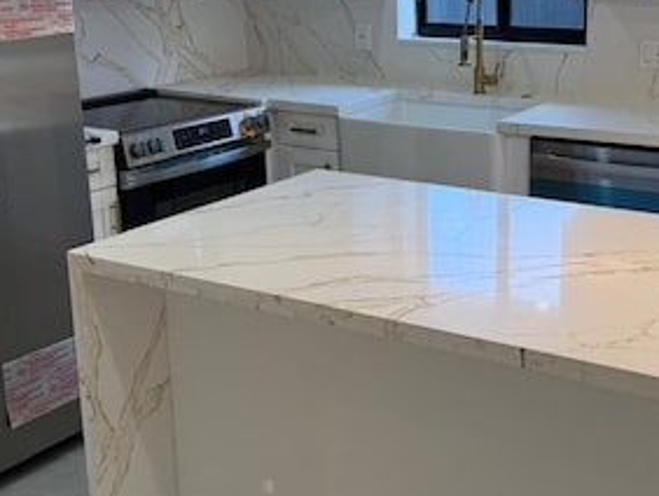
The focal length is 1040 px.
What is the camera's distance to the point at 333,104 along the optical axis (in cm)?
411

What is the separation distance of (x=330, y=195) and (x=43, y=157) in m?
1.05

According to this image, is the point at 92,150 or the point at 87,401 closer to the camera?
the point at 87,401

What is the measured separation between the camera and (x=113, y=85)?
14.4 ft

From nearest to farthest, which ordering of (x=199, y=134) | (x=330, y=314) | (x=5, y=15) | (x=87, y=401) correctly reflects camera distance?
(x=330, y=314) < (x=87, y=401) < (x=5, y=15) < (x=199, y=134)

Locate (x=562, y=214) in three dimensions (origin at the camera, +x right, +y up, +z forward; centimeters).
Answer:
(52, 8, 230)

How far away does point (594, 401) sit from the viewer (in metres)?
1.92

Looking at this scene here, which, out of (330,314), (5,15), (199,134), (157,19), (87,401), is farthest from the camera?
(157,19)

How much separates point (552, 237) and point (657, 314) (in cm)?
45

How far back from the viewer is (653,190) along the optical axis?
3.42m

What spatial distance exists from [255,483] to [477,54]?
231 cm

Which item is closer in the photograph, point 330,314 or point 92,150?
point 330,314

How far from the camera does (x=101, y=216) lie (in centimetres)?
352

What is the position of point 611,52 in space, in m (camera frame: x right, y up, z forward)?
(1.10, 0.76, 3.95)

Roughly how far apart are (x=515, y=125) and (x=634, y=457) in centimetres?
193

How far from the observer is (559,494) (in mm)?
2017

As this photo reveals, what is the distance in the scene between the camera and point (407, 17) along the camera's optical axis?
4.56 m

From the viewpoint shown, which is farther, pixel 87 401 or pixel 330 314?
pixel 87 401

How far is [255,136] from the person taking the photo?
163 inches

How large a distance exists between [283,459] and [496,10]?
2.55 metres

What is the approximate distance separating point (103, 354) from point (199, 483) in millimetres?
444

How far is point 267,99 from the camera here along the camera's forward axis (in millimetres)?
4279

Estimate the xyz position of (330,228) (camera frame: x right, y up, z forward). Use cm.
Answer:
(1, 4, 224)
